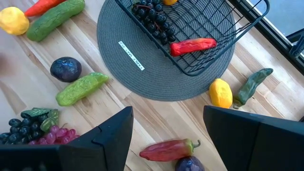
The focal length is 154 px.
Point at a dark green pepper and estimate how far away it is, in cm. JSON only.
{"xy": [254, 85], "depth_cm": 37.5}
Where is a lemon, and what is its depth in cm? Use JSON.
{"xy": [220, 92], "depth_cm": 35.4}
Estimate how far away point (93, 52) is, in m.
0.402
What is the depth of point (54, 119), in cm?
36.3
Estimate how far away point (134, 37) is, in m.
0.410
